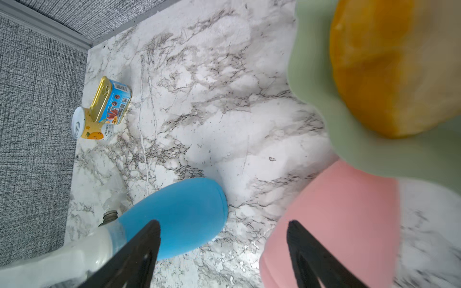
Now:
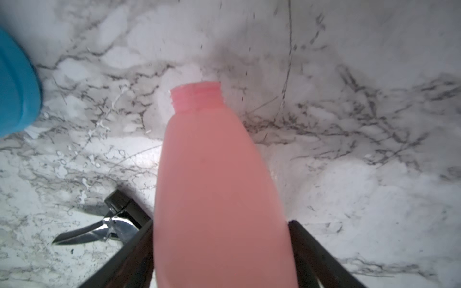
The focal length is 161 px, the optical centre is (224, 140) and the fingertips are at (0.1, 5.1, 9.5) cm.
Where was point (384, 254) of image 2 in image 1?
out of view
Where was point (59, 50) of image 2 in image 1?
[242, 200]
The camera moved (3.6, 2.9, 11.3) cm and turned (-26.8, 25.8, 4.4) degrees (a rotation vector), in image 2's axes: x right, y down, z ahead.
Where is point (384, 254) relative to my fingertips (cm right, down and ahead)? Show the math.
In image 1: out of view, so can't triangulate
Estimated depth ≈ 14.7 cm
Right of the camera ≈ 14.6 cm
Down from the camera ≈ 9.8 cm
Offset = (right, down, depth) - fingertips = (14.6, 9.8, 14.7) - (0.1, 5.1, 9.5) = (14.5, 4.7, 5.2) cm
If I closed now, would that point be between the fingertips? no
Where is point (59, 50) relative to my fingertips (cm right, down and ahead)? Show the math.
In image 1: (242, 200)
Lens distortion: small
Corrected for the turn = (242, 200) rotated by (26.8, -25.8, -4.4) degrees = (169, 123)
Disparity in x = 169 - 59 = 110 px
Pixels from centre = 169 - 224 = -55 px
Depth = (focal length · move right - pixels from centre · move ahead) / disparity = (161 · 3.6 - (-55) · 11.3) / 110 = (579.6 - (-621.5)) / 110 = 1201.1 / 110 = 10.9 cm
Right of the camera ≈ -11.2 cm
Down from the camera ≈ -5.7 cm
Offset = (right, down, depth) - fingertips = (-11.2, -5.7, 10.9) - (0.1, 5.1, 9.5) = (-11.3, -10.8, 1.4) cm
If I closed now, would that point be between the fingertips? no
